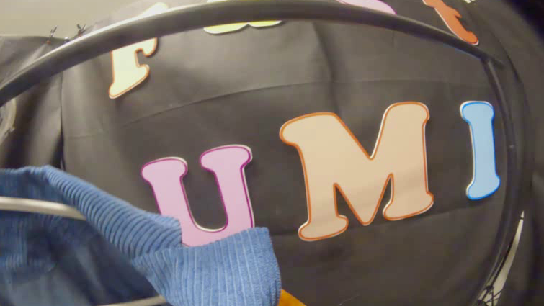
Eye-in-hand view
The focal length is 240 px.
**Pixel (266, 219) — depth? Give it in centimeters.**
Approximately 50.0cm

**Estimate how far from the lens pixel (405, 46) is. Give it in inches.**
Approximately 18.6in

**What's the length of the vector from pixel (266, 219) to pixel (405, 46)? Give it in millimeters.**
Approximately 629mm

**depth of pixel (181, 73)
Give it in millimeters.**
Approximately 525mm

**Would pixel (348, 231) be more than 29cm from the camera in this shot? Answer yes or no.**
Yes

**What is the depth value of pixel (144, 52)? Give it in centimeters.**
Approximately 53.3cm

